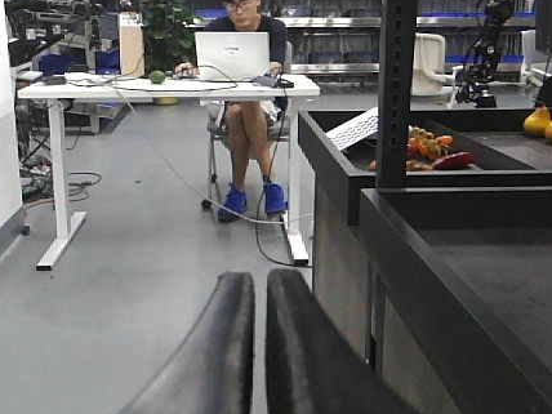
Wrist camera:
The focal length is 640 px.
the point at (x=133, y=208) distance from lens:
3.39 m.
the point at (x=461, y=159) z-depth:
1.55 m.
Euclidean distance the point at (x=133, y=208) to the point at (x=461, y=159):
2.21 m.
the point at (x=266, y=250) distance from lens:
2.83 m.
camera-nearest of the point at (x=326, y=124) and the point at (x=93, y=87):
The point at (x=326, y=124).
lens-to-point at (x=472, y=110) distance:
1.96 m.
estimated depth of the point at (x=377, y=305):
1.19 m.
